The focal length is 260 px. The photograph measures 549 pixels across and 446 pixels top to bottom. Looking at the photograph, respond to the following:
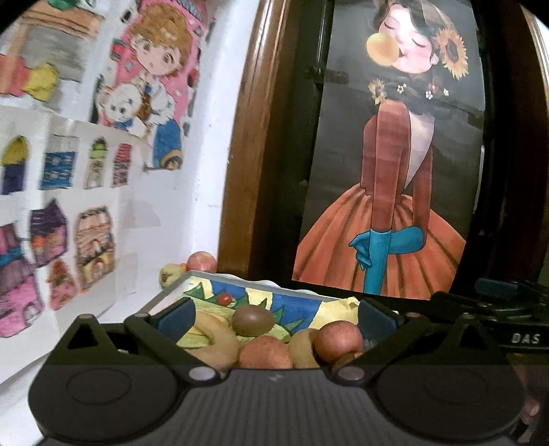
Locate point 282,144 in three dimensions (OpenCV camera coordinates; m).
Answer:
(0.017, -0.272, 0.703)

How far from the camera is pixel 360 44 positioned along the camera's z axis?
0.602 metres

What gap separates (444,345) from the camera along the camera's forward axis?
0.065 meters

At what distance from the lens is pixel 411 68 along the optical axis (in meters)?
0.600

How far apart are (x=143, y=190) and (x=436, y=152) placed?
2.622ft

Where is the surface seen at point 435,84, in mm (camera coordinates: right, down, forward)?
(526, -508, 601)

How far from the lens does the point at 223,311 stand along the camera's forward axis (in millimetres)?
425

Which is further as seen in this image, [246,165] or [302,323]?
[246,165]

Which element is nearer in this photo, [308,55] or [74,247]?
[74,247]

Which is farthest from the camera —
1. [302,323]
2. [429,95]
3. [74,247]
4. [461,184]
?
[461,184]

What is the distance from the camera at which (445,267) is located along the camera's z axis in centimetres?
73.6

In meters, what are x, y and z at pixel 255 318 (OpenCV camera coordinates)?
(-0.030, 0.113, 0.348)

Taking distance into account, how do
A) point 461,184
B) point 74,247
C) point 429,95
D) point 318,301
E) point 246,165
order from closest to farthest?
1. point 74,247
2. point 318,301
3. point 246,165
4. point 429,95
5. point 461,184

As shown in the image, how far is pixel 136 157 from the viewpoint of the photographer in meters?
0.320

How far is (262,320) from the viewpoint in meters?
0.352

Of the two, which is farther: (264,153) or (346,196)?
(346,196)

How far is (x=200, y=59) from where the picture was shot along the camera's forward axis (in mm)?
397

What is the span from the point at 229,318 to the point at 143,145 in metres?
0.312

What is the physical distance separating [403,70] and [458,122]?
252mm

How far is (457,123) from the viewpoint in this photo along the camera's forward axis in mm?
621

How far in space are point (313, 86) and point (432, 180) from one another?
0.466 meters

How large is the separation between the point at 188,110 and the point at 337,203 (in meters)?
0.487

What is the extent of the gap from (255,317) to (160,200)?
261 millimetres
